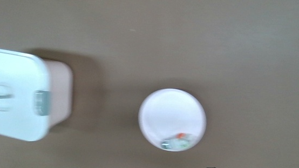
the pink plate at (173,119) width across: 195 millimeters
